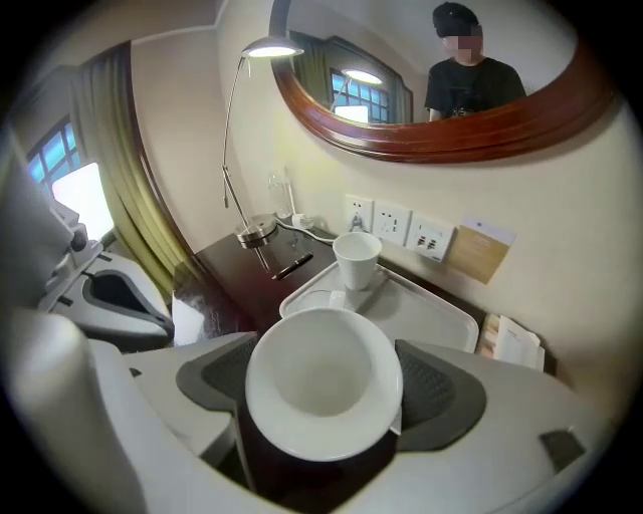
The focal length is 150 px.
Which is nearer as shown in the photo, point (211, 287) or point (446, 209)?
point (446, 209)

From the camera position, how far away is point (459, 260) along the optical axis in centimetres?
24.7

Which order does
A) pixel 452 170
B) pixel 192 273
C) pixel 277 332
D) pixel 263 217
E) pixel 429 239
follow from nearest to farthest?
pixel 277 332
pixel 452 170
pixel 429 239
pixel 192 273
pixel 263 217

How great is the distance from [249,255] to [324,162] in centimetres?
37.5

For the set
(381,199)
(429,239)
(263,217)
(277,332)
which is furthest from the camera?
(263,217)

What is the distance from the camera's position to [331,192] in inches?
17.22

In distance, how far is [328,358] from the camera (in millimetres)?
92

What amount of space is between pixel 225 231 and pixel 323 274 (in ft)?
3.625

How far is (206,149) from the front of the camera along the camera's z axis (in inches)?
28.48

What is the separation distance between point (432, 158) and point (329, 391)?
32.5cm

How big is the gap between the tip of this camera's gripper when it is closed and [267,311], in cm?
23.3

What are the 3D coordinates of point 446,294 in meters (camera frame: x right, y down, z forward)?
(0.277, 0.077, 0.282)

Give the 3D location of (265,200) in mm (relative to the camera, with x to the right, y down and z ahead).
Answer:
(-355, -367, 846)

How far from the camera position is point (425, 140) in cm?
17.8

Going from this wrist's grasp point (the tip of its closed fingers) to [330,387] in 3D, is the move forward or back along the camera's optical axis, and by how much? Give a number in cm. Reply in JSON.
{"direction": "back", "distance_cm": 2.3}

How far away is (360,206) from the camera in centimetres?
37.7

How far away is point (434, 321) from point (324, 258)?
301 millimetres

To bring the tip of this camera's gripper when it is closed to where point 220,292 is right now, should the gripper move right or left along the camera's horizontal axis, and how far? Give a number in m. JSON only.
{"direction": "left", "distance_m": 0.273}

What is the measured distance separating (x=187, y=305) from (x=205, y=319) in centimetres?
10.7

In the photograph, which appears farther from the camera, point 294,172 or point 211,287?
point 294,172

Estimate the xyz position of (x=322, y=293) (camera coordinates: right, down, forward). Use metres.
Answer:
(-0.005, 0.068, 0.304)

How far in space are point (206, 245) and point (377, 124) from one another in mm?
1293

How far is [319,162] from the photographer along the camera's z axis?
0.405 m

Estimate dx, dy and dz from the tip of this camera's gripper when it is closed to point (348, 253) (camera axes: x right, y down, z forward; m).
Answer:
(0.054, -0.067, 0.187)

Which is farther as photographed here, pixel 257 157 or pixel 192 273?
pixel 257 157

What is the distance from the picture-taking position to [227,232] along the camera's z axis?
3.550ft

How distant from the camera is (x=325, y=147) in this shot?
362 mm
